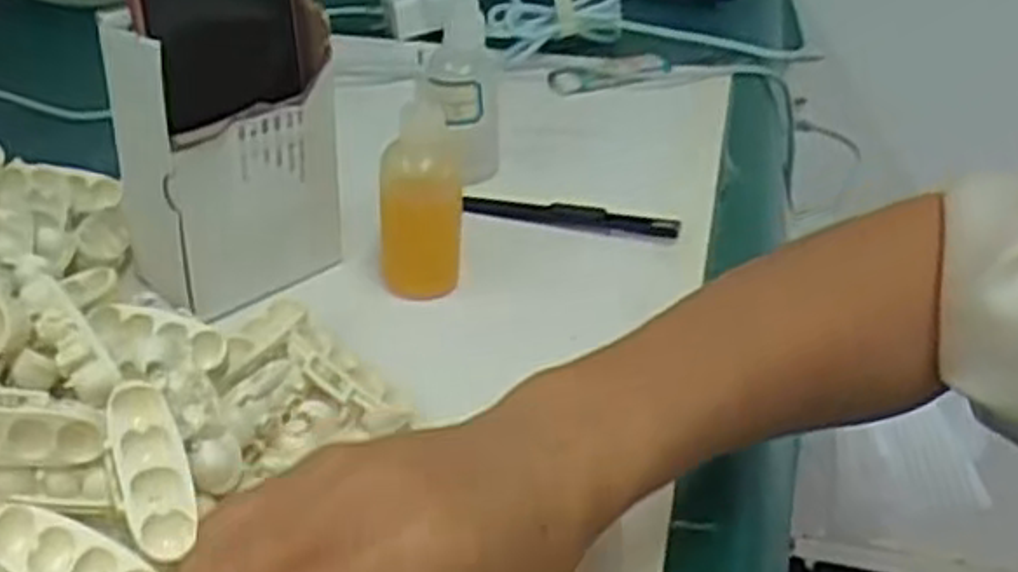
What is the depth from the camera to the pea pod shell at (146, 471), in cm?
37.4
